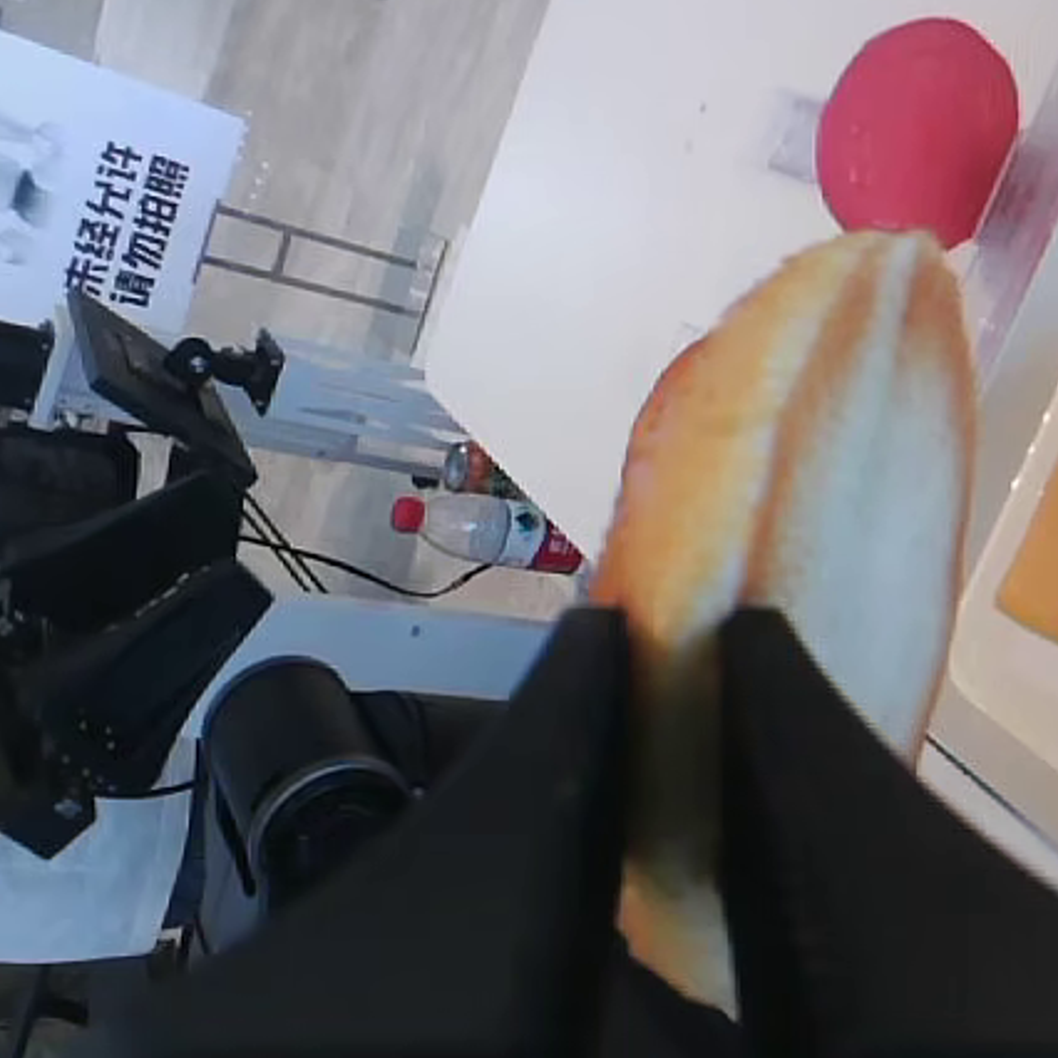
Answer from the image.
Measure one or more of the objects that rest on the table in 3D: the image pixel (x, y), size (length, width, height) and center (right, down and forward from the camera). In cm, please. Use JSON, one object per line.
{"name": "red round object", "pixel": [920, 127], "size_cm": [7.0, 2.1, 7.7], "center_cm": [13.8, -12.8, 38.2]}

